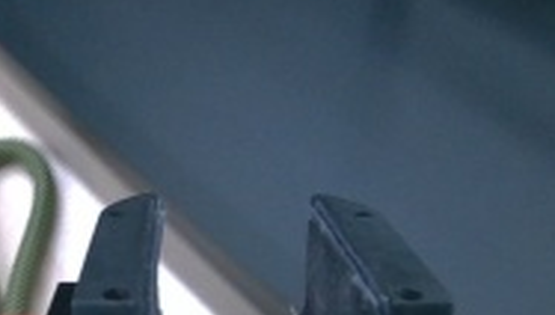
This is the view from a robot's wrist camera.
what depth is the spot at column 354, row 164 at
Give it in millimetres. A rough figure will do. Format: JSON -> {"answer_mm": 191}
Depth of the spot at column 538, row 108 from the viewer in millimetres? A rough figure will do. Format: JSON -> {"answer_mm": 196}
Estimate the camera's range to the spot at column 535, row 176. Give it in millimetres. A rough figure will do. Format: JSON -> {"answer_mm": 184}
